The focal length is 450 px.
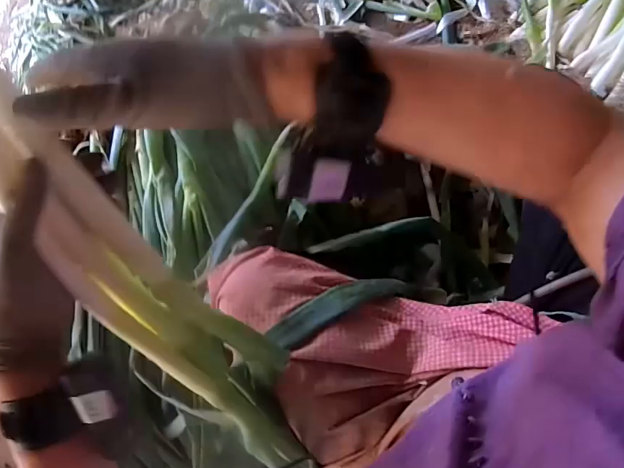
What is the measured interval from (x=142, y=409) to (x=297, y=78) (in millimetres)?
578

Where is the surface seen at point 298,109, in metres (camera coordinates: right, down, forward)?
(-0.006, -0.066, 0.230)

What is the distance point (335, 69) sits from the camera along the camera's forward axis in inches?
8.50

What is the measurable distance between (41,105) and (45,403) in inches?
7.13

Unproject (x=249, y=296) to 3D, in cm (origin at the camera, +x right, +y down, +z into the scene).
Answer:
(-7.3, 7.3, 51.4)

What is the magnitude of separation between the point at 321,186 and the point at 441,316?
1.119 feet

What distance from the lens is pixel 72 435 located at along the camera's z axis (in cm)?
23.5

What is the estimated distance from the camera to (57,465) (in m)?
0.23

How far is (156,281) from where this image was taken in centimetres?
31.9

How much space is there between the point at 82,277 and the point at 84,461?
0.421 ft

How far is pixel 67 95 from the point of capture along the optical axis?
196mm

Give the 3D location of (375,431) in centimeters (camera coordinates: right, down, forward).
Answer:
(8.2, 22.9, 48.7)

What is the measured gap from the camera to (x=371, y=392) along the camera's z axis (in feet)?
1.60

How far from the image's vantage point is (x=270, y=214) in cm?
71.1

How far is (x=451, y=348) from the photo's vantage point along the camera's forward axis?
1.586ft

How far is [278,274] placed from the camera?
0.53m

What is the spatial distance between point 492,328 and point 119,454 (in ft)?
1.38
